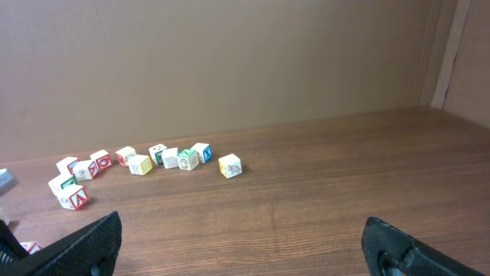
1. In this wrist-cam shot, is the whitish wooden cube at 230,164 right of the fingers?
no
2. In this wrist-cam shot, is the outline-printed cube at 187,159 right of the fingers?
no
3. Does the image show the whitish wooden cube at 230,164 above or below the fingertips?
above
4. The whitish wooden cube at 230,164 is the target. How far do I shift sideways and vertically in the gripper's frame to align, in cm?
left: 2.3 cm, down: 15.8 cm
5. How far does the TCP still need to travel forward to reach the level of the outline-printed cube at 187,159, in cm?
approximately 34.8 cm
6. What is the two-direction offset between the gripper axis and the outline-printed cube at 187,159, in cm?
left: 10.8 cm, down: 16.8 cm
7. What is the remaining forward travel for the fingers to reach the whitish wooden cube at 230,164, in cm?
approximately 31.4 cm
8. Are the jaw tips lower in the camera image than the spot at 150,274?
no
